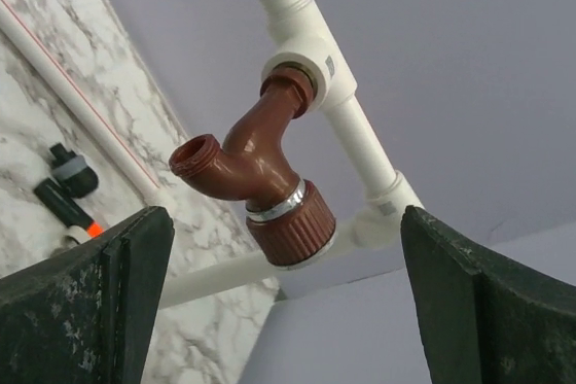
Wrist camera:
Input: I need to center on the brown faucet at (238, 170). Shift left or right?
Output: Left
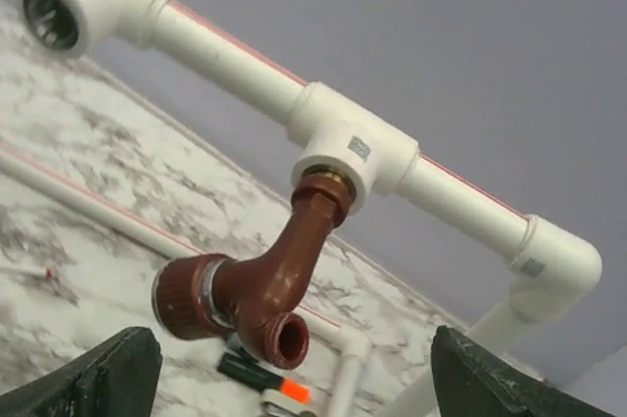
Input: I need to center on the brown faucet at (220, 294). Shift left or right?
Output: Left
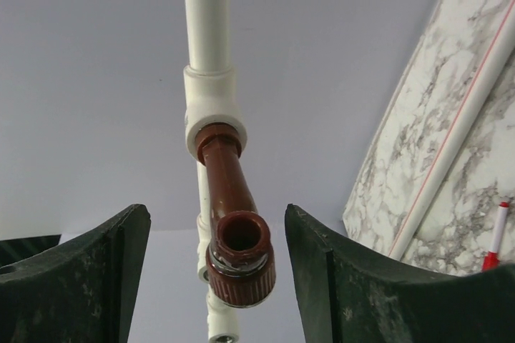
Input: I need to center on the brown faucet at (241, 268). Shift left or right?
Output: Right
